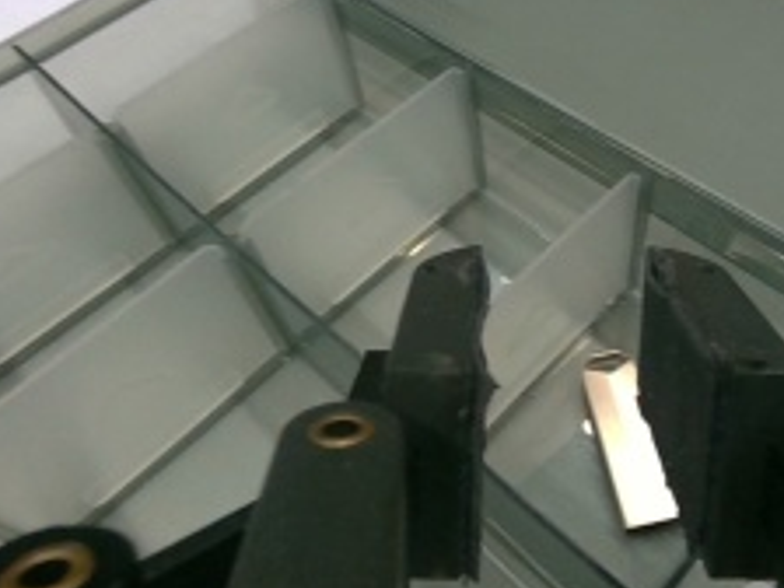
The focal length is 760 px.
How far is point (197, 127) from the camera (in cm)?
18.2
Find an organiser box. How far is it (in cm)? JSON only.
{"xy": [285, 162], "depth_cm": 21.0}
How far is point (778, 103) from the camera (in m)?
0.208
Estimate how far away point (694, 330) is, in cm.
6.9
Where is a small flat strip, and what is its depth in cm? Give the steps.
Position in the image: (624, 453)
Opposite edges: (598, 351), (648, 526)
Size in the image = sqrt((648 - 598)**2 + (526 - 351)**2) = 182 px
Real size ~ 3.8 cm
Depth = focal length * real size / size in the image = 760 * 3.8 / 182 = 15.9 cm
